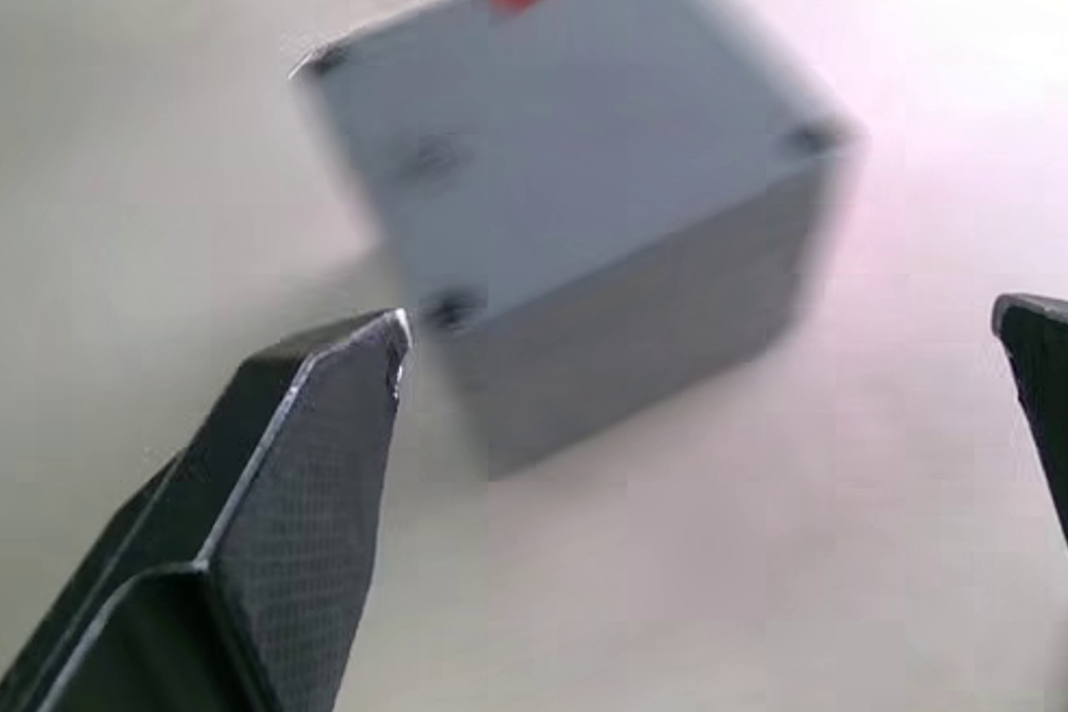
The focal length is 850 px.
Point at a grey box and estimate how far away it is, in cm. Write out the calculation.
Pixel: (595, 172)
Edge pixels: (399, 268), (800, 86)
Apparent size = √((800 − 399)² + (268 − 86)²) = 440 px
True size ≈ 7.2 cm
Depth = focal length × true size / apparent size = 850 × 7.2 / 440 = 13.9 cm
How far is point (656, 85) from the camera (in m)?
0.146
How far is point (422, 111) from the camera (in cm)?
14.8
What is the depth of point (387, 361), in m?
0.101
